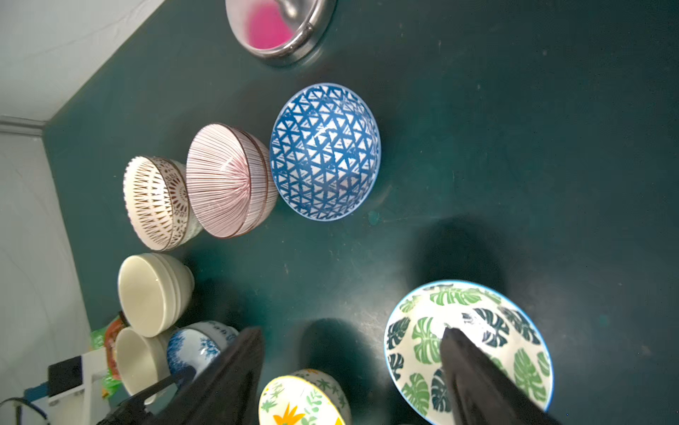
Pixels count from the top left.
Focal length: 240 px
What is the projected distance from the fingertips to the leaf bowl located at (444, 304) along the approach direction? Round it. 11 centimetres
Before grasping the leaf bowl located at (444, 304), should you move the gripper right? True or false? True
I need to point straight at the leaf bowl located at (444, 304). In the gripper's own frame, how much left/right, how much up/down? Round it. 10 centimetres to the right / 9 centimetres down
